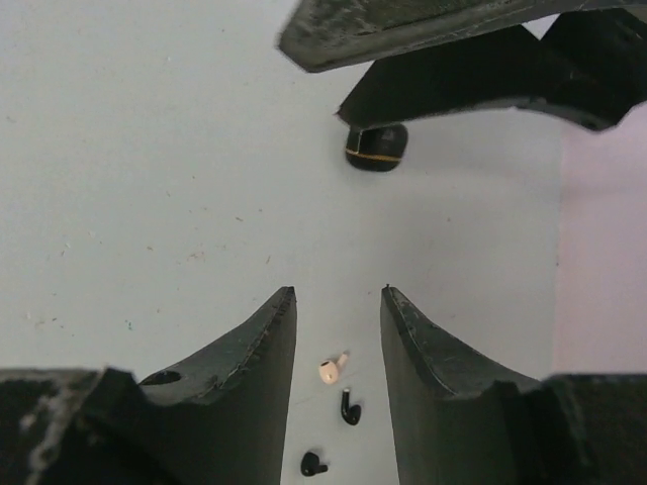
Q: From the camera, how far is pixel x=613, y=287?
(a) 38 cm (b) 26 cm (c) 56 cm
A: c
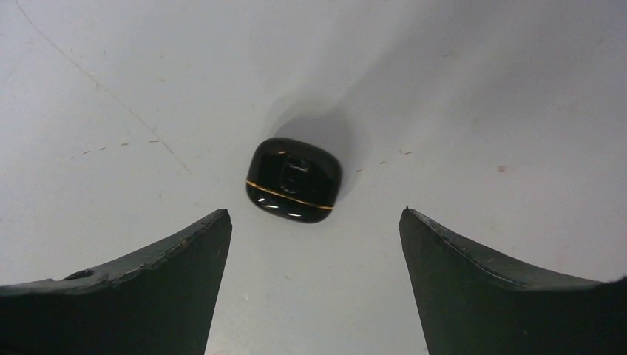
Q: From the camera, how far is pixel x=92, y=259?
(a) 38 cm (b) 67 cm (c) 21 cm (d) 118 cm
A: c
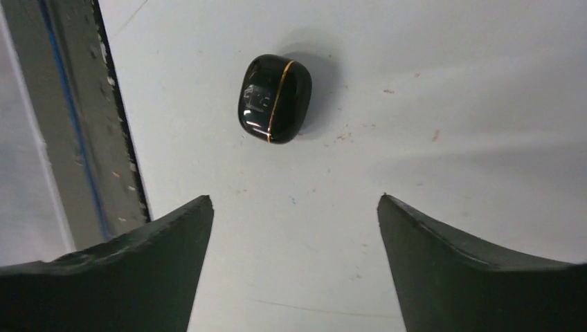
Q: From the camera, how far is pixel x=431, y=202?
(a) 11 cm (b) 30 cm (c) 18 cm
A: c
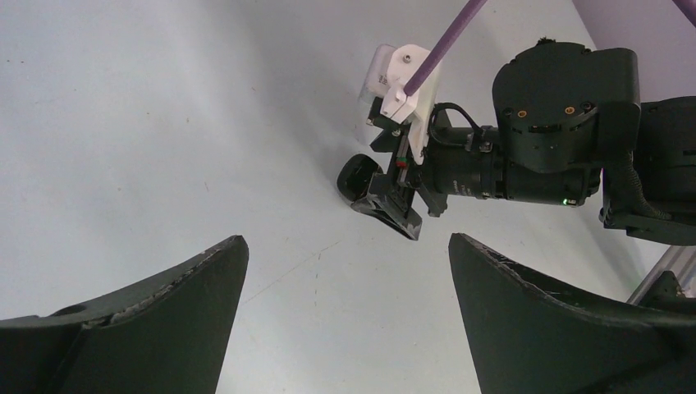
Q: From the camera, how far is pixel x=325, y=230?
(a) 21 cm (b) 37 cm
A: b
